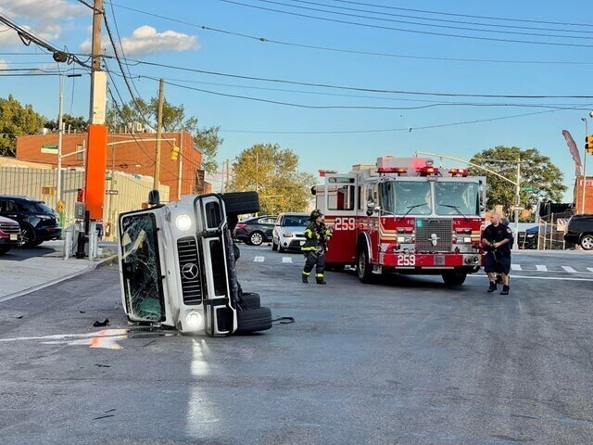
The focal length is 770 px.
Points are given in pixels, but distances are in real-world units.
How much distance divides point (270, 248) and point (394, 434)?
29.4 meters

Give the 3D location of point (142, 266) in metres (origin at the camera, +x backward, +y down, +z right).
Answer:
(-9.77, 0.56, -1.96)

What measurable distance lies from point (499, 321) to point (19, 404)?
311 inches

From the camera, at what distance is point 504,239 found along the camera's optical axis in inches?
647

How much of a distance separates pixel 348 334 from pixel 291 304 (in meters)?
3.54

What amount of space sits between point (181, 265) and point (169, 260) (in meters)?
0.17

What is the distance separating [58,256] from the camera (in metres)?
23.0

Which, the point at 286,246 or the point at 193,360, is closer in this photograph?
the point at 193,360

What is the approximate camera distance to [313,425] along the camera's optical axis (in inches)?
222

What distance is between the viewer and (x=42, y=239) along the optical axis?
2591 centimetres

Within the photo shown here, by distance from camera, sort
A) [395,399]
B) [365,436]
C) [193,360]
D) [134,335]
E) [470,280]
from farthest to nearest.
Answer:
1. [470,280]
2. [134,335]
3. [193,360]
4. [395,399]
5. [365,436]

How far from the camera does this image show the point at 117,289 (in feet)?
51.7

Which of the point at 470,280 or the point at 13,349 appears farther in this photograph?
the point at 470,280

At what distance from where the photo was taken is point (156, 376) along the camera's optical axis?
731cm

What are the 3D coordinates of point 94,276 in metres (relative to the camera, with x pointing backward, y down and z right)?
(-18.61, 1.31, -4.91)

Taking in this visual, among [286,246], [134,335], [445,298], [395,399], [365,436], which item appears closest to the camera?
[365,436]

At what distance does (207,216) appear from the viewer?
921cm

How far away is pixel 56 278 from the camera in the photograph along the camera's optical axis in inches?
686

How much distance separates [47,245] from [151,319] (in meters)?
20.3

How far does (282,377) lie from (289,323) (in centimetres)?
379

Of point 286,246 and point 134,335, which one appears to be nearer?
point 134,335

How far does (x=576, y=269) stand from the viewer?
2495 cm

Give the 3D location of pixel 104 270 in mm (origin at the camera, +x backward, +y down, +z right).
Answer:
(-20547, 1277, -5143)
